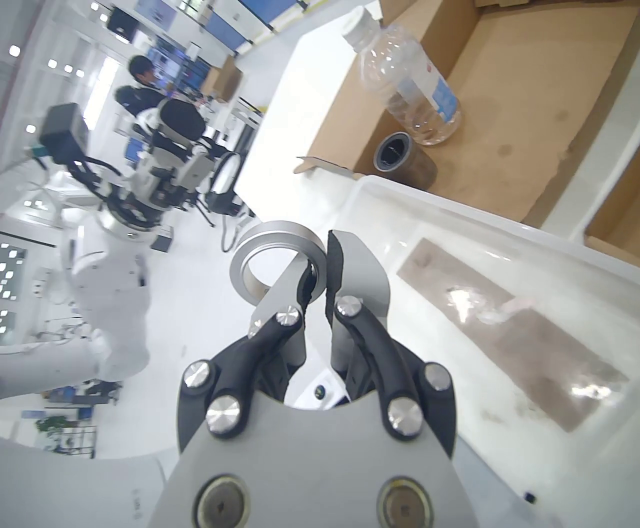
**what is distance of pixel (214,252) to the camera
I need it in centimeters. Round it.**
Estimated at 311 centimeters.

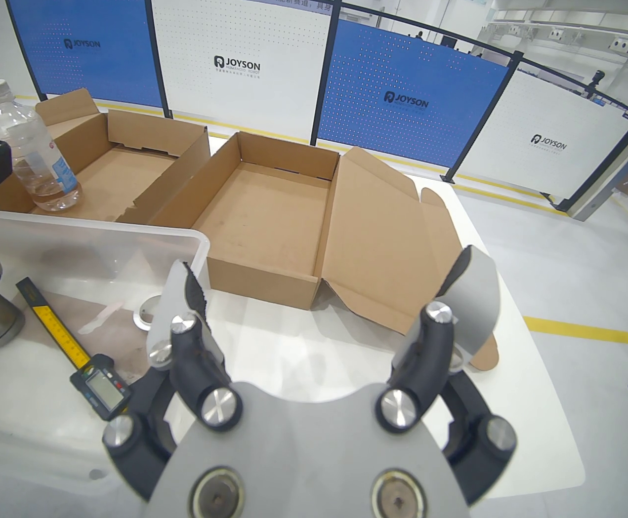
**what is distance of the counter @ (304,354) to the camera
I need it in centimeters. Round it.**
Estimated at 27 centimeters.

